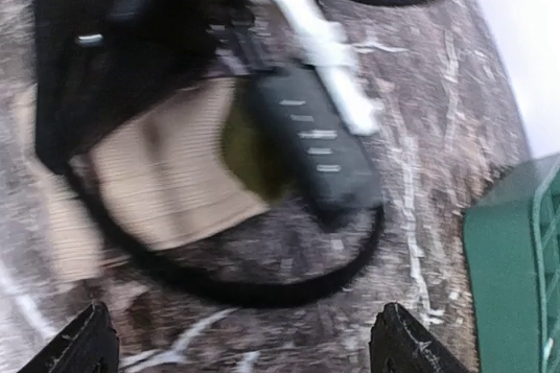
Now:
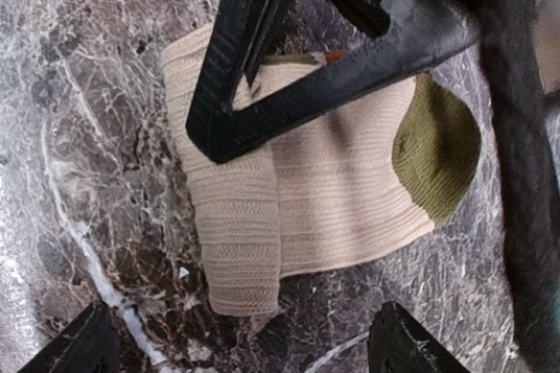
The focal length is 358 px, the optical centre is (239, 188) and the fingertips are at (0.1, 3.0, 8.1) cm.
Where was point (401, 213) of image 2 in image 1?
[224, 200]
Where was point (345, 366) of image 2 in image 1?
[217, 337]
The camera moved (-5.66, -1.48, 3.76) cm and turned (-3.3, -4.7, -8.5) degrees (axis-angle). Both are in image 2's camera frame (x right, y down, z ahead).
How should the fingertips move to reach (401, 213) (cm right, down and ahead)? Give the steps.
In image 1: (224, 200)
Lens distortion: too large to triangulate
Depth ~ 13.9 cm
Right of the camera ~ 6.8 cm
Down from the camera ~ 1.1 cm
Offset = (right, down, depth) - fingertips = (6.8, 1.1, 13.9) - (0.1, 3.0, 8.1) = (6.7, -1.9, 5.8) cm
Between the fingers? no
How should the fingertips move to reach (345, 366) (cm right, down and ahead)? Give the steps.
In image 1: (217, 337)
Lens distortion: too large to triangulate
Depth ~ 14.8 cm
Right of the camera ~ 4.9 cm
Down from the camera ~ 8.3 cm
Offset = (right, down, depth) - fingertips = (4.9, 8.3, 14.8) - (0.1, 3.0, 8.1) = (4.8, 5.3, 6.7) cm
Between the fingers? no
